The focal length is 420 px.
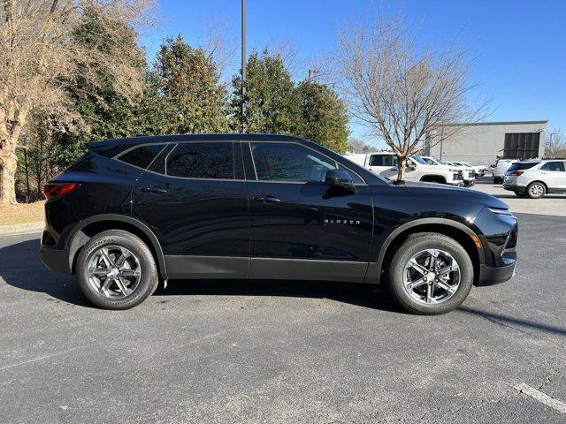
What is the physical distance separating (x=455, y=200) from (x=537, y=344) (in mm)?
1403

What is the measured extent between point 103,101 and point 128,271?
9993 mm

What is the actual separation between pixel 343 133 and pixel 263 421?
19.9 metres

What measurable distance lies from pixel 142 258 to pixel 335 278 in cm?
190

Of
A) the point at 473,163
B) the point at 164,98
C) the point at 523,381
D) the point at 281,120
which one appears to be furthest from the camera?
the point at 473,163

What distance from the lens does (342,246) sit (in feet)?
13.1

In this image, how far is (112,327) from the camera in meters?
3.76

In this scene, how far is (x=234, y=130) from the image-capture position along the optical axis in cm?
1631

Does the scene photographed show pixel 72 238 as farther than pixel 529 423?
Yes

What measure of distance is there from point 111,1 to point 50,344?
11.4 metres

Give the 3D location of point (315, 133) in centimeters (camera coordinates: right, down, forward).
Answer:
(147, -357, 1903)

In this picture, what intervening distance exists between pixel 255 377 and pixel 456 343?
174cm

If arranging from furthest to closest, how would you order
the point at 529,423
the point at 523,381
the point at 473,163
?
1. the point at 473,163
2. the point at 523,381
3. the point at 529,423

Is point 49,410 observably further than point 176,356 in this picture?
No

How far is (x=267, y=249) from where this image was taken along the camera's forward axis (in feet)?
13.3

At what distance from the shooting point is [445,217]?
155 inches

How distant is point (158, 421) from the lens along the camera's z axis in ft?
8.08

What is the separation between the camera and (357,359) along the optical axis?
320 centimetres

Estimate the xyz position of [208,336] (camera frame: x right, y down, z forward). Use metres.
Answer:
(-0.64, 1.07, 3.57)

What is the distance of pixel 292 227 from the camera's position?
400 cm

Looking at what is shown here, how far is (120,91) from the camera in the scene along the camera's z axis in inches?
472

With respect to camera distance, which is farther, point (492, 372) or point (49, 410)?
point (492, 372)

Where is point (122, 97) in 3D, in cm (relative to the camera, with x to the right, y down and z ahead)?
(-490, -350, 1274)
